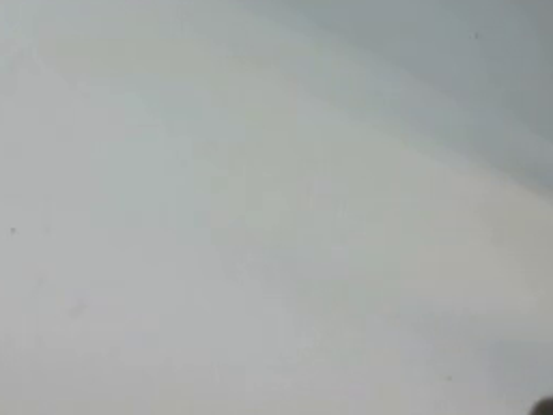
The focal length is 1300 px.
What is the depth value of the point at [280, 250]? 376 mm.
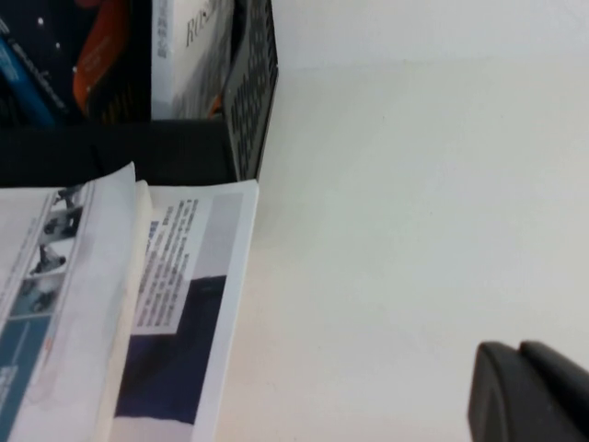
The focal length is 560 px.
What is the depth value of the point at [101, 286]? 271 mm.
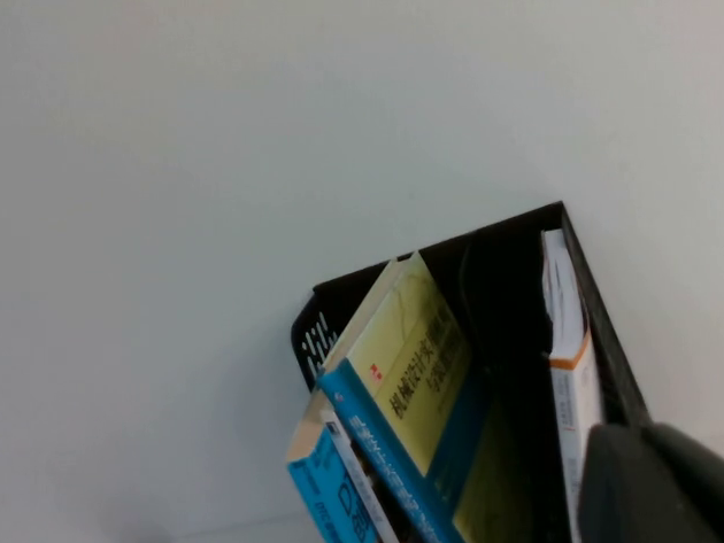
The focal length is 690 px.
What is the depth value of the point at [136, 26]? 602 mm.
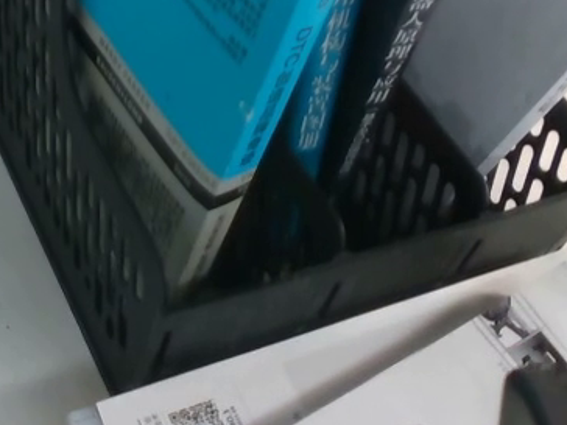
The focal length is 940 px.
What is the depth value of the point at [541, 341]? 438 mm.
